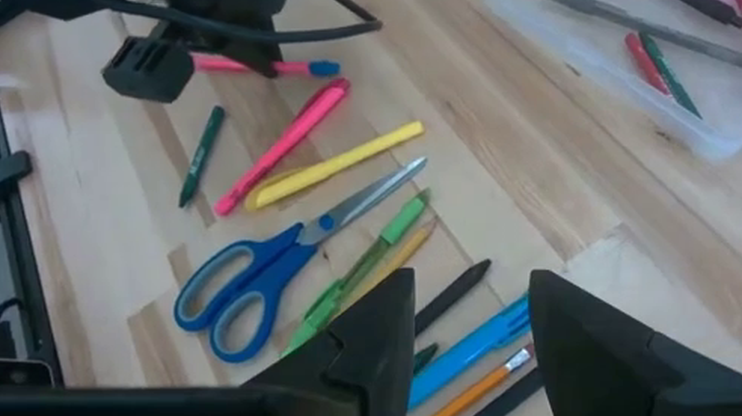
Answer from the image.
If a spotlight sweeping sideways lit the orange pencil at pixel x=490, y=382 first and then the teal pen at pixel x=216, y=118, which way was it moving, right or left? Left.
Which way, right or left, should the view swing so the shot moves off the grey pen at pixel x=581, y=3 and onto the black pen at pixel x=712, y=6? Right.
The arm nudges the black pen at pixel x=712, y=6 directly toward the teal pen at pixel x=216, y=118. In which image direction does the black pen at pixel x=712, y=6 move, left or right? Left.
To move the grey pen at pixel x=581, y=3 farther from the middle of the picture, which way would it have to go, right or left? Right.
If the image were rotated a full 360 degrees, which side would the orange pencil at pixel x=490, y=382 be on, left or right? Right.
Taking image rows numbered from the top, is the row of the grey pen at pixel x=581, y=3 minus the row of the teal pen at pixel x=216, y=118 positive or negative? Negative.
